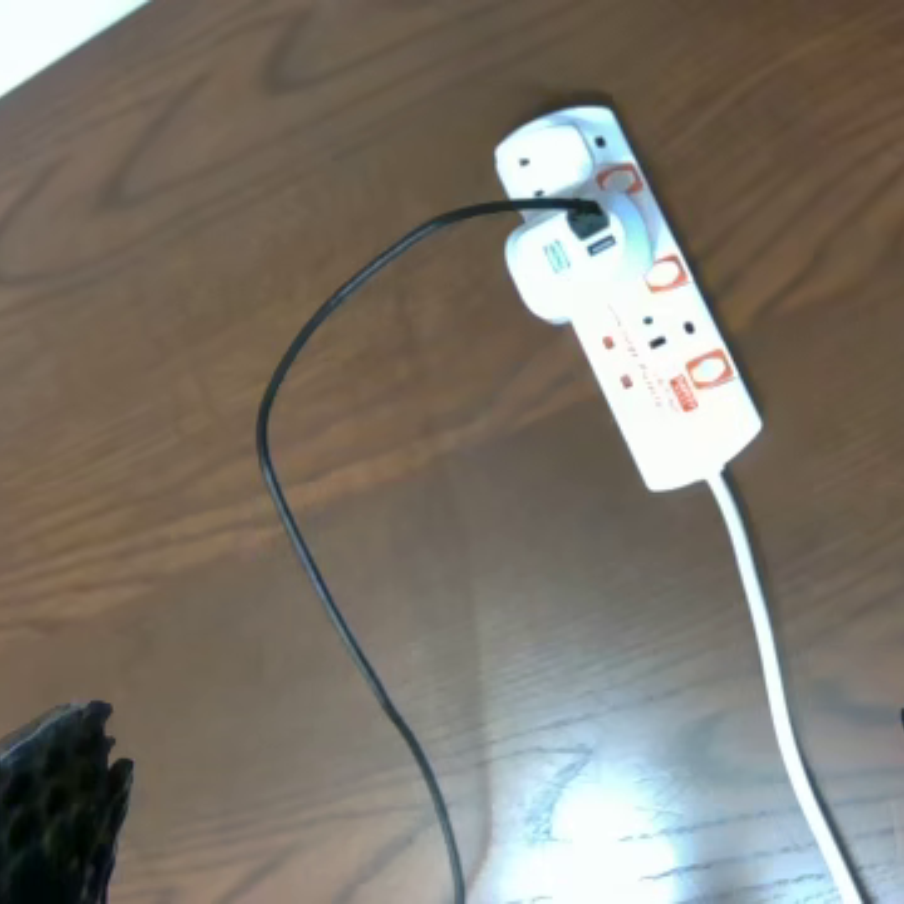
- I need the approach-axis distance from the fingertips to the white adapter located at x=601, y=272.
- 31.6 centimeters
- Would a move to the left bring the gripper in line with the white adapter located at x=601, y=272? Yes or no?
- no
